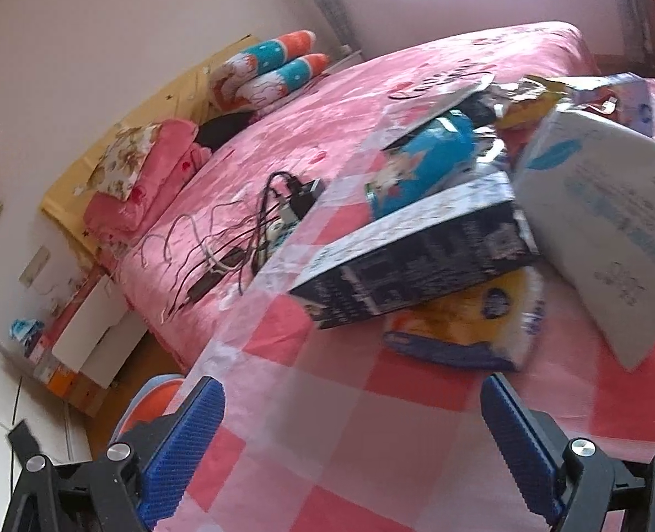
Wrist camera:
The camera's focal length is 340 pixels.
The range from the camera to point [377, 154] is 37.8 centimetres.
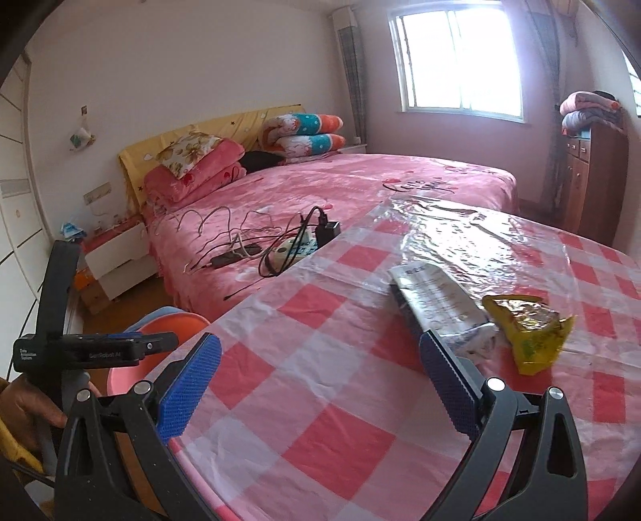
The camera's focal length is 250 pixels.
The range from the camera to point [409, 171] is 117.6 centimetres.
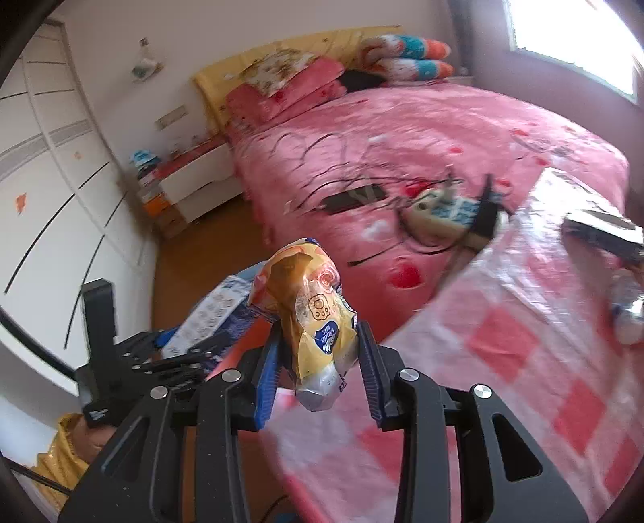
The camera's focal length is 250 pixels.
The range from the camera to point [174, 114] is 133.8 centimetres.
